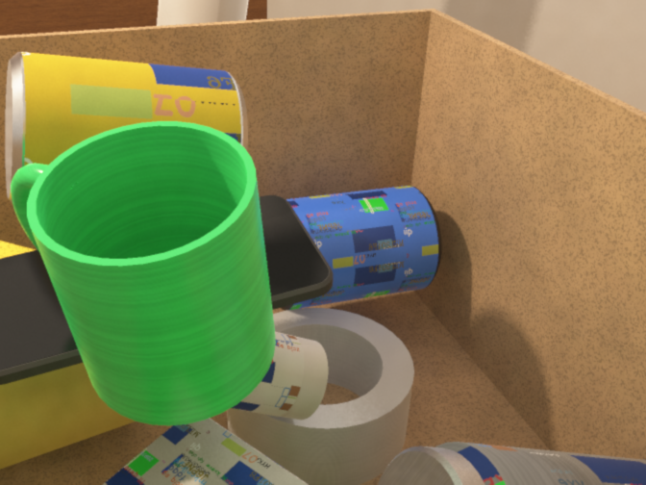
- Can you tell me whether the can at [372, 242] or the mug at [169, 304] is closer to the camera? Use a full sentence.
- Comparing the can at [372, 242] and the mug at [169, 304], the smaller distance from the camera belongs to the mug.
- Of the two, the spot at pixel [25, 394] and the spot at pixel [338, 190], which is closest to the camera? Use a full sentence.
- For the spot at pixel [25, 394] versus the spot at pixel [338, 190], closer to the camera is the spot at pixel [25, 394].
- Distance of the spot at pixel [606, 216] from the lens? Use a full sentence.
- The z-distance from the camera to the spot at pixel [606, 216] is 15.8 in.
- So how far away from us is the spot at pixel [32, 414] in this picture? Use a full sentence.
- The camera sees the spot at pixel [32, 414] at a depth of 15.8 in.
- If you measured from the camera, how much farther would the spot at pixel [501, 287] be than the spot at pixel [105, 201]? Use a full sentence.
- The difference in camera distance, the spot at pixel [501, 287] minus the spot at pixel [105, 201], is 8.1 in.
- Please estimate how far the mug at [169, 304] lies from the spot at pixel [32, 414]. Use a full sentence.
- Going straight from the mug at [169, 304] to the spot at pixel [32, 414] covers 8.0 in.
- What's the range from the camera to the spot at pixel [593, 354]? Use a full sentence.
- In this image, the depth of the spot at pixel [593, 354] is roughly 16.8 in.
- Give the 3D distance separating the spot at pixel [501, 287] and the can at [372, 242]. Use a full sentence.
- The spot at pixel [501, 287] and the can at [372, 242] sit about 3.5 in from each other.
